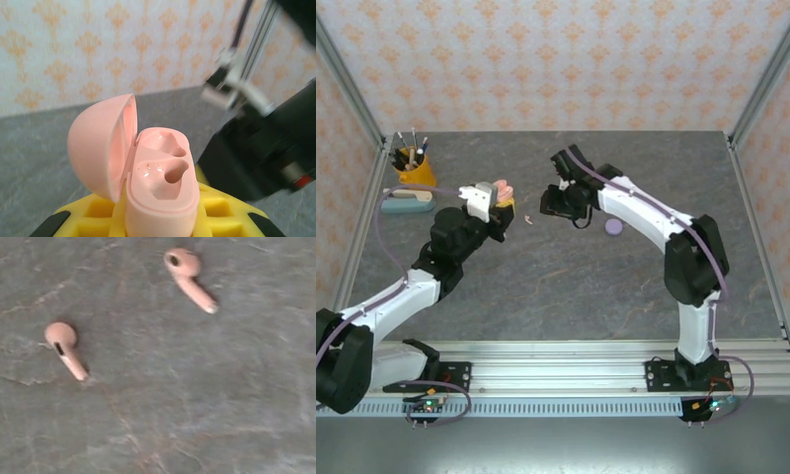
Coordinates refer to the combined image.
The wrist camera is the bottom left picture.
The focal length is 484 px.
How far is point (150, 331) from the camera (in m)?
0.238
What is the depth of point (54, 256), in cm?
25.9
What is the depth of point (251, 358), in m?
0.216
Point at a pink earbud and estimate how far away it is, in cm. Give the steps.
Position in the image: (189, 278)
Edges: (176, 248), (201, 308)
Apparent size = √((201 − 176)² + (308 − 248)²) = 65 px
Actual size ≈ 2.9 cm
Depth = focal length × actual size / apparent size = 484 × 2.9 / 65 = 21.6 cm
